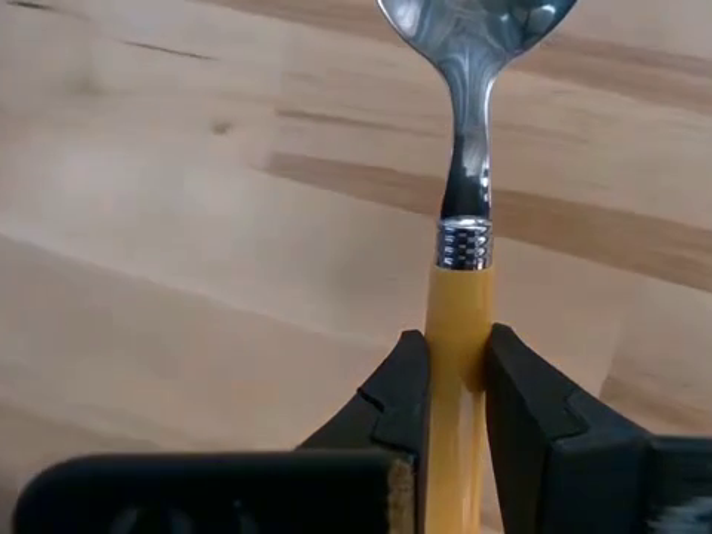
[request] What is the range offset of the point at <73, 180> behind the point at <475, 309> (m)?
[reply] 0.07 metres
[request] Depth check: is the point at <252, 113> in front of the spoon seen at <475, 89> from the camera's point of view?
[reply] nope
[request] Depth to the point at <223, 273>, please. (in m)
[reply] 0.16 metres
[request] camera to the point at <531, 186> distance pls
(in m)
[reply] 0.13 metres
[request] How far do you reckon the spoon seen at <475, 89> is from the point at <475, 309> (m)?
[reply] 0.04 metres
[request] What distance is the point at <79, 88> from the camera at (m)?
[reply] 0.16 metres
